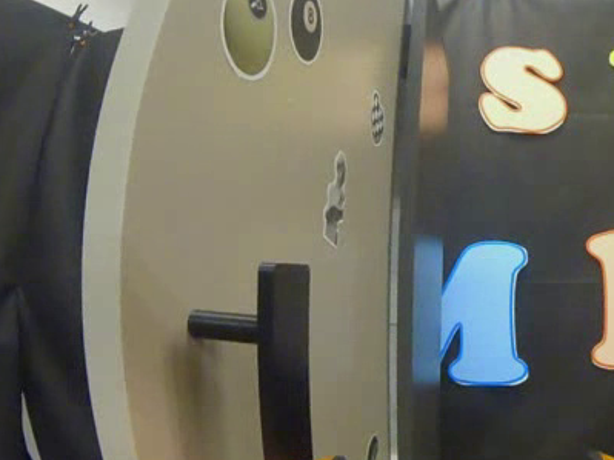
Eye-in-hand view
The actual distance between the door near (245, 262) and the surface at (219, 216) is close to twenty-five millimetres.
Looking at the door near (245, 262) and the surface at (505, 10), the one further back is the surface at (505, 10).
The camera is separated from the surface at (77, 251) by one thousand seven millimetres.
